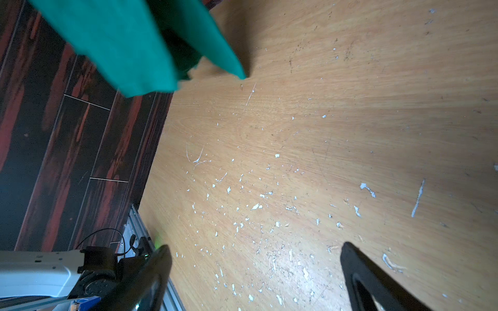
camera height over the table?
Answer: 20.9 cm
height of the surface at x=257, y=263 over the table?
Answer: 0.0 cm
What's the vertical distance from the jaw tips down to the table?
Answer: 13.2 cm
